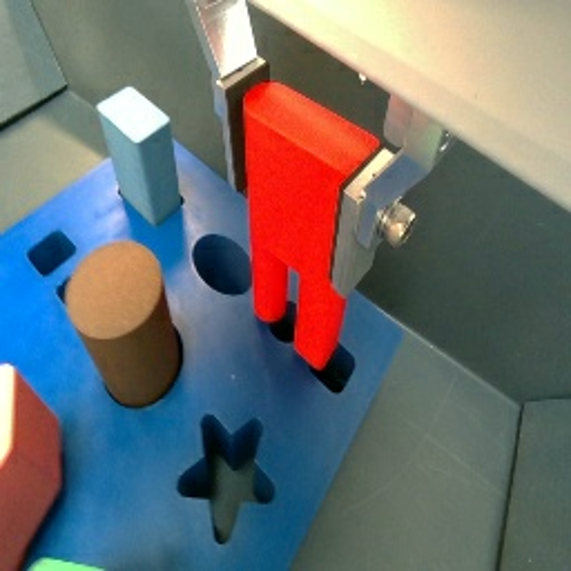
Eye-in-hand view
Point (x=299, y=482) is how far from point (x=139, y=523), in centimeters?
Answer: About 7.4 centimeters.
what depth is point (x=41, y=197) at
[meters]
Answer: About 0.306 meters.
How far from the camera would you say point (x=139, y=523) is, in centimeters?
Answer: About 15.4 centimeters.
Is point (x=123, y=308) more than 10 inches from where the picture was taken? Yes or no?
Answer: No.
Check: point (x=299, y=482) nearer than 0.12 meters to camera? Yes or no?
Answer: No.
